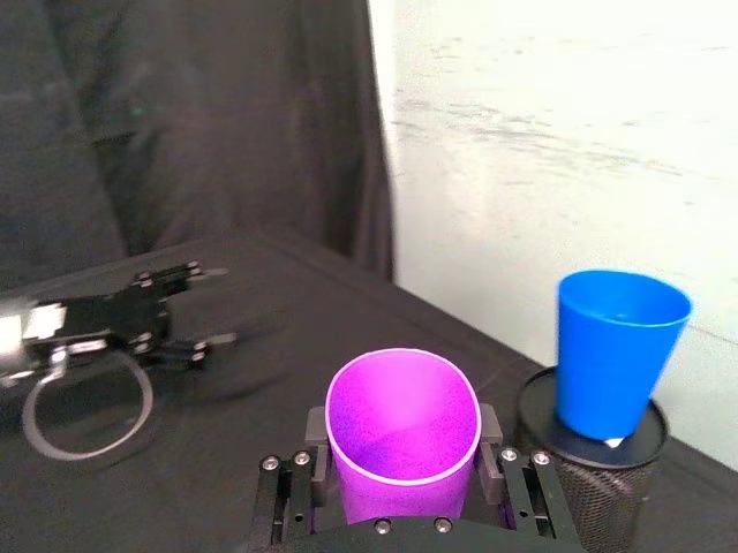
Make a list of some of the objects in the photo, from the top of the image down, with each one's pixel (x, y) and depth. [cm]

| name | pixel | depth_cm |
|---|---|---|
| blue cup | [618, 332] | 21.2 |
| black mesh container | [605, 487] | 24.2 |

